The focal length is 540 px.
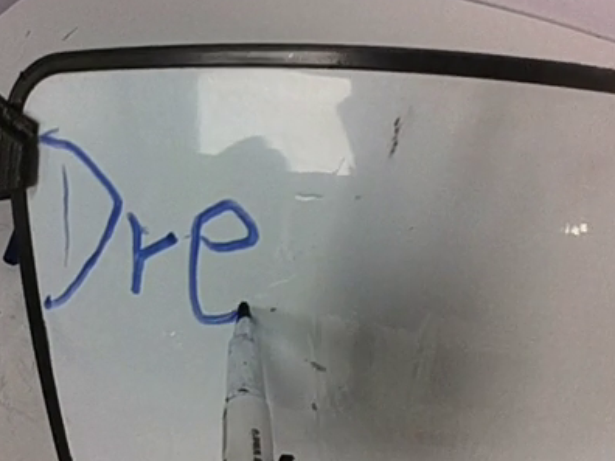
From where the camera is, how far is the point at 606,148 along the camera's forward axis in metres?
0.110

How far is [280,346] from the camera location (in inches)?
5.64

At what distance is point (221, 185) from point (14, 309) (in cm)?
24.6

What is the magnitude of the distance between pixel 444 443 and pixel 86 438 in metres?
0.121

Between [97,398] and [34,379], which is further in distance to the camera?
[34,379]

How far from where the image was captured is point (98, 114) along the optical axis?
0.428 ft

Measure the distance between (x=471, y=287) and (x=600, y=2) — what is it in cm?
50.7

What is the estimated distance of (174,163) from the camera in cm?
13.1

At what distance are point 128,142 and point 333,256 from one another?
60mm

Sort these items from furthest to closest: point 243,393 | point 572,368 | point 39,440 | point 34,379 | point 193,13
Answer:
point 193,13, point 34,379, point 39,440, point 572,368, point 243,393

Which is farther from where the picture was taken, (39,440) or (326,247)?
(39,440)

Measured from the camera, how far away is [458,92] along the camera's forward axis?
0.372ft

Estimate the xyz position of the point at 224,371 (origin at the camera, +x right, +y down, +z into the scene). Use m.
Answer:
(-0.023, 0.041, 0.148)

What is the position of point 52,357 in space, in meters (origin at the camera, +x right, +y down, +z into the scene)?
(-0.084, 0.043, 0.160)

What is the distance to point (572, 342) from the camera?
12.7 centimetres

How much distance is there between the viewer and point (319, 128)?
122mm

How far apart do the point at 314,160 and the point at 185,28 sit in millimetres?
427

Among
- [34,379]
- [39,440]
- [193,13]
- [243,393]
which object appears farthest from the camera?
[193,13]

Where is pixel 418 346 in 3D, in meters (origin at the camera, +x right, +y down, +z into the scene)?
(0.029, 0.030, 0.136)

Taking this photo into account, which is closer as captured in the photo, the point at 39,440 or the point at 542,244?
the point at 542,244

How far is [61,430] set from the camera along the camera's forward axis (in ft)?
0.558

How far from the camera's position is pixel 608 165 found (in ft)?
0.365
